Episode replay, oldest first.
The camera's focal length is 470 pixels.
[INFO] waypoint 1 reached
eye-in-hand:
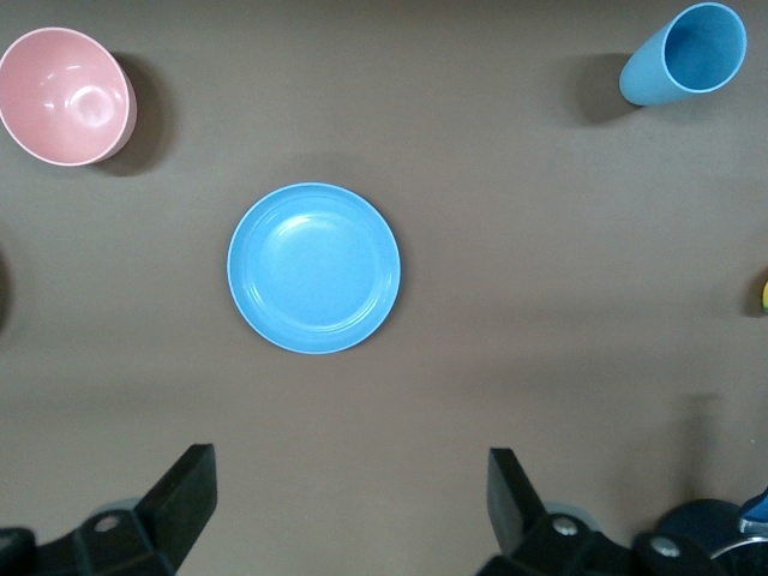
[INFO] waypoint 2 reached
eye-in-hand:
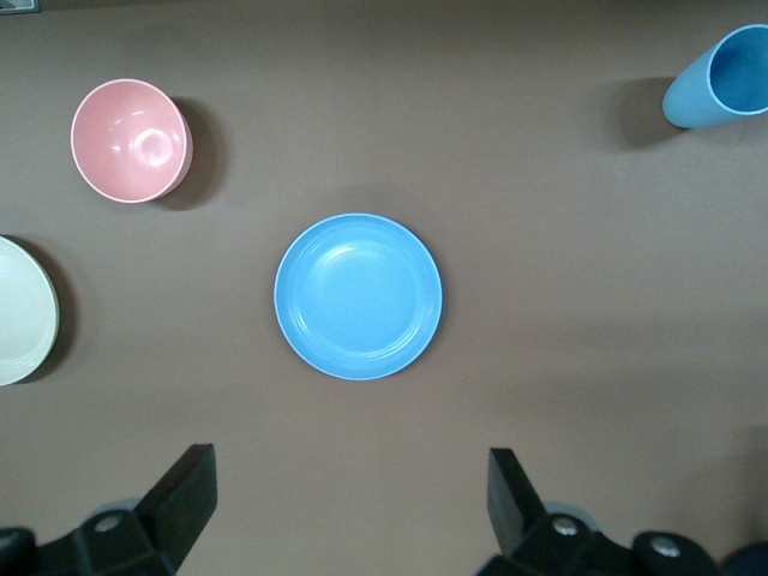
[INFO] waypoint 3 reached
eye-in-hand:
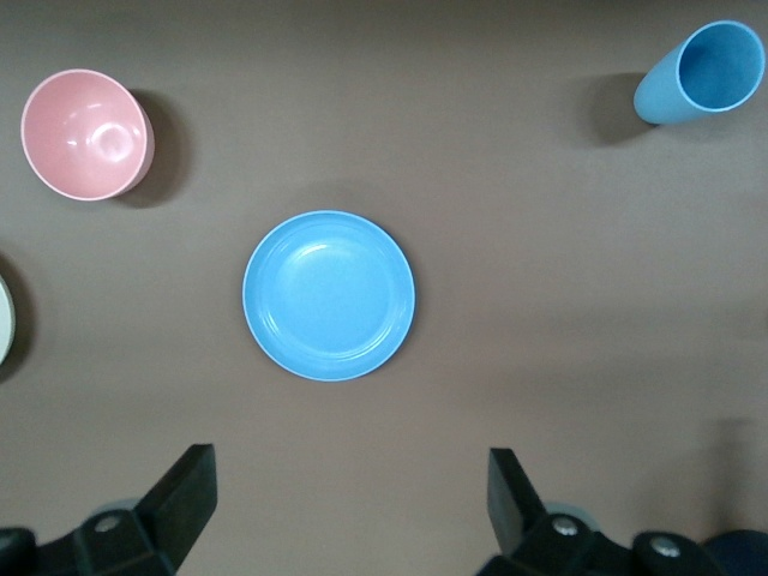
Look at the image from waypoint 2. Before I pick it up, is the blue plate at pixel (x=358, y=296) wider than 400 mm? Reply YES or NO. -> NO
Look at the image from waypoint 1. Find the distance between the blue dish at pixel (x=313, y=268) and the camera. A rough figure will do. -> I'd say 551 mm.
